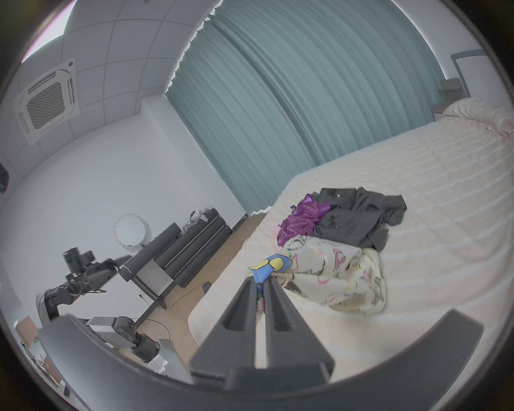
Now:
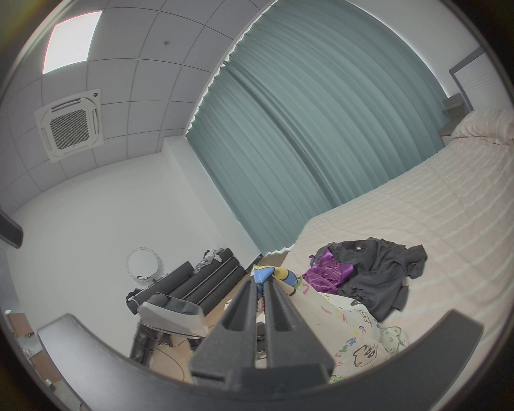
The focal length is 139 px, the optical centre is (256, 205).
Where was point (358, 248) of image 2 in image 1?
[338, 195]
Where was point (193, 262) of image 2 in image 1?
[180, 224]
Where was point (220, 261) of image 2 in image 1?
[206, 221]
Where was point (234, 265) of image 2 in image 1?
[220, 225]
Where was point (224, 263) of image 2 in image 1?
[210, 223]
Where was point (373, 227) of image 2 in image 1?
[354, 181]
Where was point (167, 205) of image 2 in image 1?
[150, 169]
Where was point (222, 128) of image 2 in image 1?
[204, 84]
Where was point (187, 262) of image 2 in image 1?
[174, 224]
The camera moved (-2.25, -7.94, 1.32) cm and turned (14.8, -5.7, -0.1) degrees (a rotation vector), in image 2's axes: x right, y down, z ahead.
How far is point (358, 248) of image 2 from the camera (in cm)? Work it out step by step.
In image 1: (338, 195)
Lens distortion: too large to triangulate
Depth by eye: about 44.3 cm
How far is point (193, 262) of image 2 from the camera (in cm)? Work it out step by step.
In image 1: (180, 224)
Lens distortion: too large to triangulate
Depth by eye: about 205.0 cm
